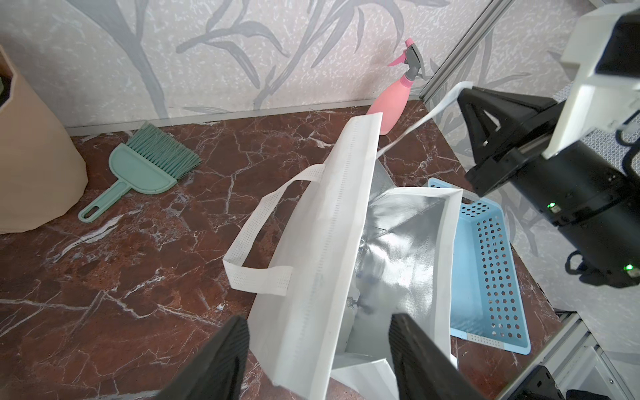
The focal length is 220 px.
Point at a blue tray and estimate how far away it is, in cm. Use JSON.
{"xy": [487, 314], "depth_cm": 49.4}
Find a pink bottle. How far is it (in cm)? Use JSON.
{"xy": [390, 103], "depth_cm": 57.2}
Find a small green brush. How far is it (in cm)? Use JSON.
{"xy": [152, 161], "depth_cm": 42.1}
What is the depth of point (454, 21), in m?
0.600
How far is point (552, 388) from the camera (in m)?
0.472
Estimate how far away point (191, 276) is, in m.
0.375
